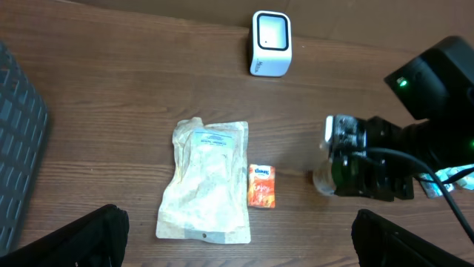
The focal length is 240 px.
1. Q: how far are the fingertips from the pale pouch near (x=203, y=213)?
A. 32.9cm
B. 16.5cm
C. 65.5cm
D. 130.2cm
A. 32.9cm
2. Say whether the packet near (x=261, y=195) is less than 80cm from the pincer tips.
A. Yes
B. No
A. Yes
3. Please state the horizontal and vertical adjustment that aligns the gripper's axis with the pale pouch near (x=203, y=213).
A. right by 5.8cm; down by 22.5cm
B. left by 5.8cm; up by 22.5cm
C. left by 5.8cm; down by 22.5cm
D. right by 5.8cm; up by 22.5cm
C. left by 5.8cm; down by 22.5cm
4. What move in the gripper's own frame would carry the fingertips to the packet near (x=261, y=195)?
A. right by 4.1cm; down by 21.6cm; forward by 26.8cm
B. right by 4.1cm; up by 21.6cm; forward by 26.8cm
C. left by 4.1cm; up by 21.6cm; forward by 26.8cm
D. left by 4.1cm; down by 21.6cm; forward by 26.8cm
A. right by 4.1cm; down by 21.6cm; forward by 26.8cm
